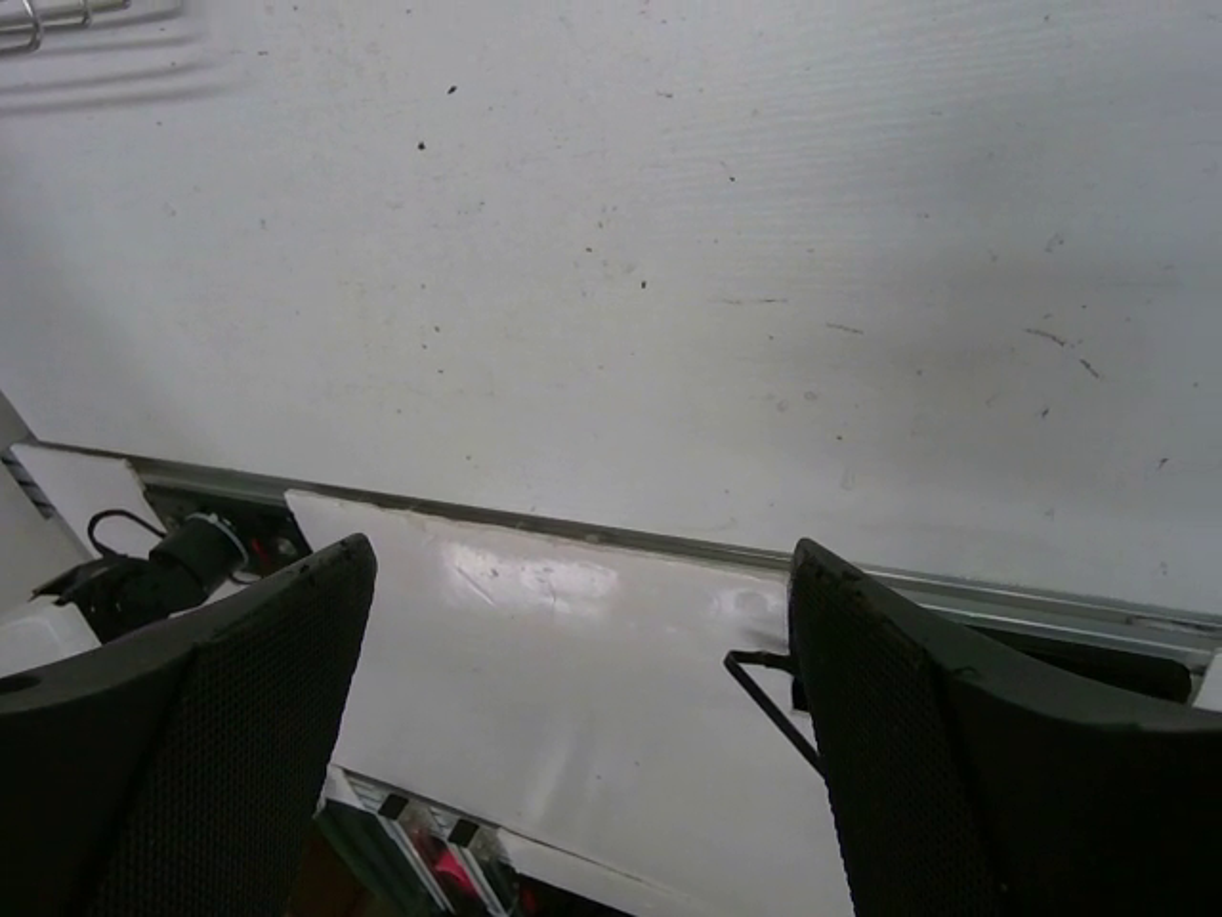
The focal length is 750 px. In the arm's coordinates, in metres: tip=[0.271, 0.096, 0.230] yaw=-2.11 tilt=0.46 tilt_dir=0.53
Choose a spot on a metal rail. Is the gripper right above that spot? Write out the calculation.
Metal rail: at (571, 526)
Spot straight below the gripper: (813, 205)
Gap right in the image ≈ -0.122 m
Gap up in the image ≈ -0.231 m
Image right, in the arm's axes = (cos(yaw), sin(yaw)) = (cos(-2.11), sin(-2.11)) = (-0.513, -0.858)
Image up, in the arm's axes = (-sin(yaw), cos(yaw)) = (0.858, -0.513)
Move = gap right × image right + gap up × image up = -0.122 × (-0.513, -0.858) + (-0.231) × (0.858, -0.513) = (-0.136, 0.223) m
Goal = tip + move = (0.271, 0.096) + (-0.136, 0.223) = (0.135, 0.319) m
Length of the move = √((-0.136)² + 0.223²) = 0.261 m
Lined up (within 0.02 m)? 0.261 ≥ 0.02, so no
